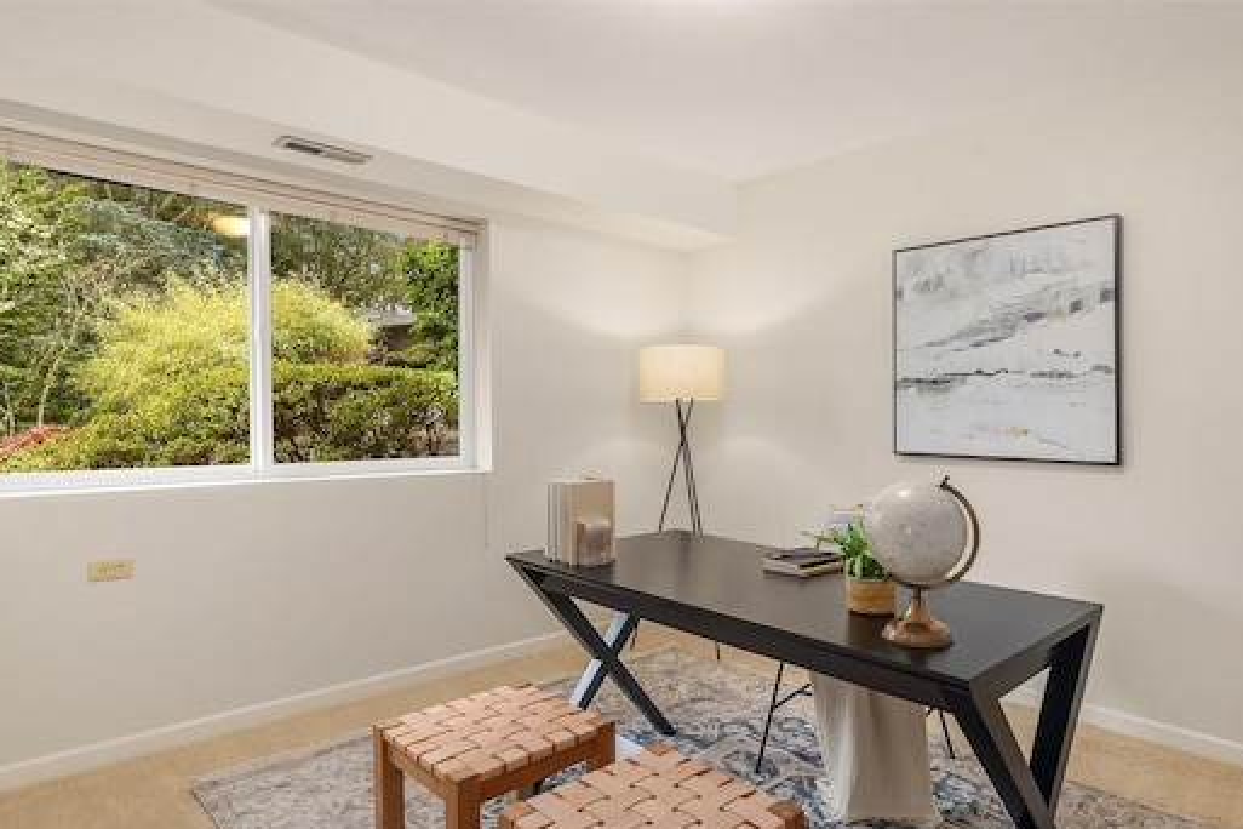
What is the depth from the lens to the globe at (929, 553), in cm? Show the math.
Edge pixels: (923, 482), (923, 650)
True span across the view: about 31.7 cm
Span in pixels = 650 - 482 = 168 px
Focal length: about 790 px
Depth = focal length * true span / span in pixels = 790 * 31.7 / 168 = 149.1 cm
